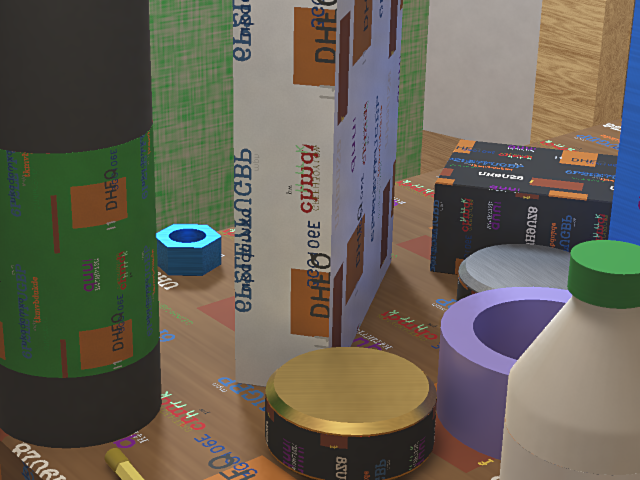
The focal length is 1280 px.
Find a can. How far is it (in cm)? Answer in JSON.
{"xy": [350, 415], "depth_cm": 60.7}
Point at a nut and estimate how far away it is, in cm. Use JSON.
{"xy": [188, 250], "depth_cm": 82.8}
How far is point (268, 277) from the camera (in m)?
0.68
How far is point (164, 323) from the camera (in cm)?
77.1
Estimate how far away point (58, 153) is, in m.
0.58
